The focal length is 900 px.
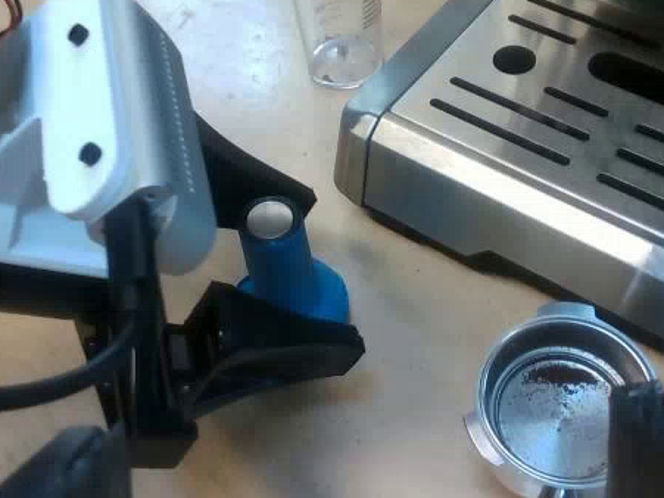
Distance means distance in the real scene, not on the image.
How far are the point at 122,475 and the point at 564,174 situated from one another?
278mm

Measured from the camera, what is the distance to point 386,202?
1.300ft

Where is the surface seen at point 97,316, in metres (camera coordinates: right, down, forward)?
(-0.078, 0.022, 0.300)

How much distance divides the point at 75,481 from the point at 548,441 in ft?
0.778

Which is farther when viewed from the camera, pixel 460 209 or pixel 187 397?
pixel 460 209

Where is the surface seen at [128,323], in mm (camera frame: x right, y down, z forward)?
(-52, 19, 234)

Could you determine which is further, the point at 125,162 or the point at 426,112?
the point at 426,112

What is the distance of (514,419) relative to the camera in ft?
1.011

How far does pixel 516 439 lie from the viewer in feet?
1.000

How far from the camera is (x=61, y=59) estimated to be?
0.245 meters

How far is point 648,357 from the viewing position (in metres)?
0.368

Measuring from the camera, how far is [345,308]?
381mm

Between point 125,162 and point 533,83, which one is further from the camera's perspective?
point 533,83

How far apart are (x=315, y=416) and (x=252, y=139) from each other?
16.2 cm

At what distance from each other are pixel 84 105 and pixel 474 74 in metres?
0.205

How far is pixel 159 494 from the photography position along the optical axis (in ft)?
1.160

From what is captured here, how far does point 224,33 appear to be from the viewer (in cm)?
51.6
